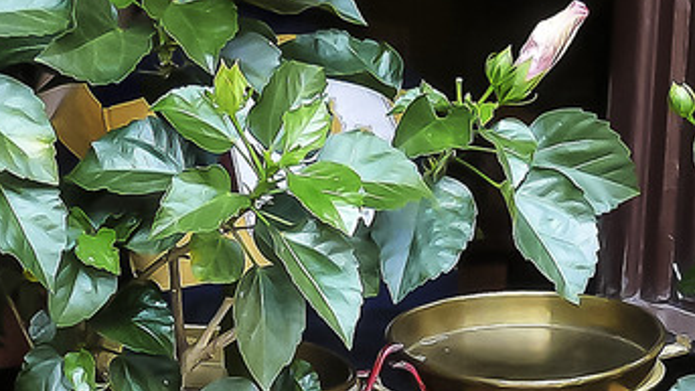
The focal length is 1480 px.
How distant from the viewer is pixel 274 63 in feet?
3.16

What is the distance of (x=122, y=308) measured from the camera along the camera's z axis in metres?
0.99

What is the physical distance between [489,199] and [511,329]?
9.29ft

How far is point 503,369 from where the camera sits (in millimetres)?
1389

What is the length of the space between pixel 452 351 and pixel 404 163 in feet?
1.92

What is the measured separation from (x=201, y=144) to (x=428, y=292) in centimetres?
143

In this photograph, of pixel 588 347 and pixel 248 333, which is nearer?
pixel 248 333

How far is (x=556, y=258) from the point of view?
0.96 m

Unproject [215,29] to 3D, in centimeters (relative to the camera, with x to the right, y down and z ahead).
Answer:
(-8, -10, 90)

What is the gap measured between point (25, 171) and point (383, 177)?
210mm

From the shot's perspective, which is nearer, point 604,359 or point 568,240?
point 568,240

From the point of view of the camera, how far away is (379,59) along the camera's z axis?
40.1 inches

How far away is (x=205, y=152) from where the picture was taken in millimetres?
1008

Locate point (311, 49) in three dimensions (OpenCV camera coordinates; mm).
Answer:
(-25, -99, 1007)

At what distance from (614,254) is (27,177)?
1.17 m

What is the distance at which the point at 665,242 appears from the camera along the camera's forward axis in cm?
188

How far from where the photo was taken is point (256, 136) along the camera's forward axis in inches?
35.2

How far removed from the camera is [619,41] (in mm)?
1882

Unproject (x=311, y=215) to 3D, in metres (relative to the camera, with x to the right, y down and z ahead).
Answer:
(-0.02, 0.01, 0.90)

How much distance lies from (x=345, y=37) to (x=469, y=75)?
4798mm

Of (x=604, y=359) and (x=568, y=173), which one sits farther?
(x=604, y=359)
